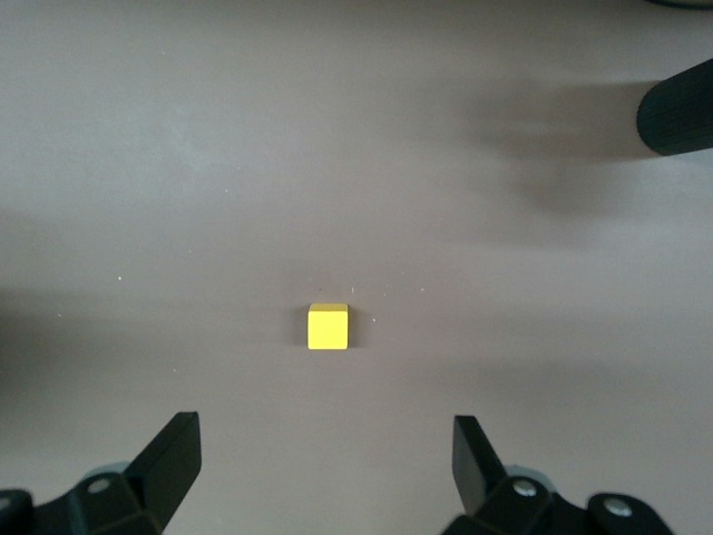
Please say if the yellow block at pixel (328, 318) is on the left or right of the tool. left
How deep is the yellow block at pixel (328, 318) relative to the fingertips, in the gripper's pointing direction in mm? 377
